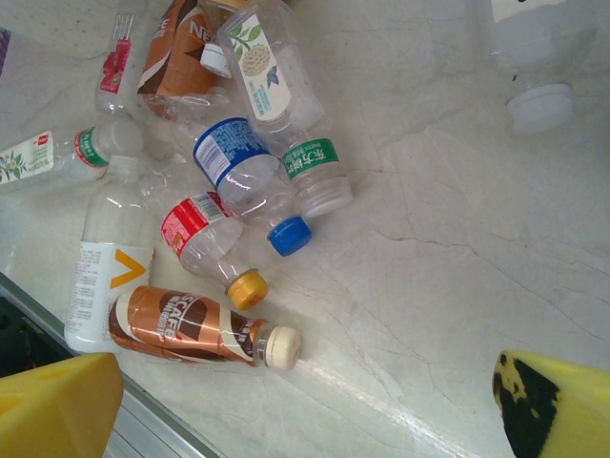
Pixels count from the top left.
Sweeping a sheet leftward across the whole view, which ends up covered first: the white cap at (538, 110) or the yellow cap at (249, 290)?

the white cap

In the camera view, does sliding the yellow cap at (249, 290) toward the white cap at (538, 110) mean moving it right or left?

right

